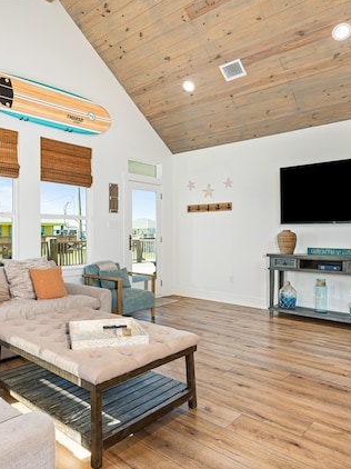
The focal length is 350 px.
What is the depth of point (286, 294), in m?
4.770
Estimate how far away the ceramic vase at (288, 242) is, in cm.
482.8
